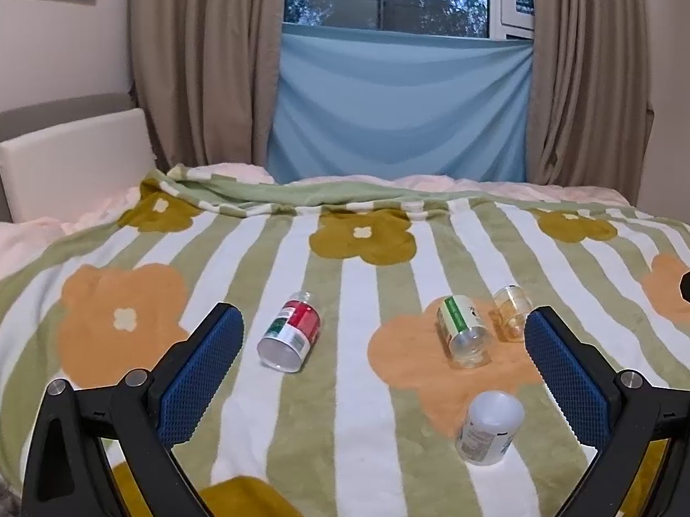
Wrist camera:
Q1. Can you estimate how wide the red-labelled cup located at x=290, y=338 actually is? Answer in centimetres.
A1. 6.5 cm or so.

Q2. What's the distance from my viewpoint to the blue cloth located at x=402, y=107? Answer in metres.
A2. Roughly 1.286 m.

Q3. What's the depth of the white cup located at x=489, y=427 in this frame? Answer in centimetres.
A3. 27.5 cm, roughly.

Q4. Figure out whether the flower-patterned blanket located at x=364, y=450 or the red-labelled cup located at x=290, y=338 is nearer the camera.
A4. The flower-patterned blanket is nearer.

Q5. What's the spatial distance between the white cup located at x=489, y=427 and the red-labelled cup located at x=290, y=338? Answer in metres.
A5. About 0.267 m, straight-line.

